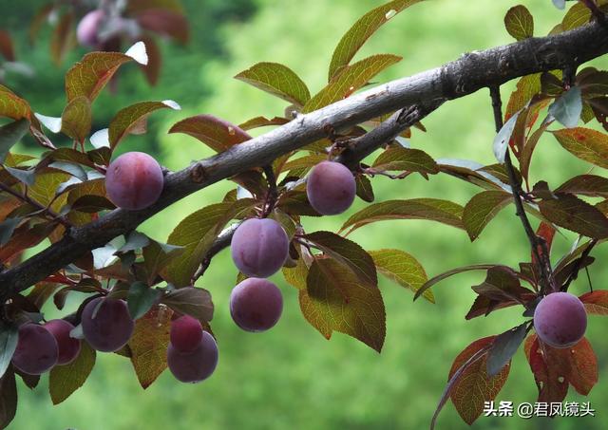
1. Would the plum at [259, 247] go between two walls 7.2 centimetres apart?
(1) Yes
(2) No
1
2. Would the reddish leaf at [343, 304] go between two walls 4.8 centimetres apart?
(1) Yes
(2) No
1
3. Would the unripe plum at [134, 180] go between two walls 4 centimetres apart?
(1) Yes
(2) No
1
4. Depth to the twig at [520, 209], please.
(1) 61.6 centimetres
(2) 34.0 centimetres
1
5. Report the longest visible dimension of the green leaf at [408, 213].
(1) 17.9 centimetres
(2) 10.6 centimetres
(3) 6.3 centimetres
3
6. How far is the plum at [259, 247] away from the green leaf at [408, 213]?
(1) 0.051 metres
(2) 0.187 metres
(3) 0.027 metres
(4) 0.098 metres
4
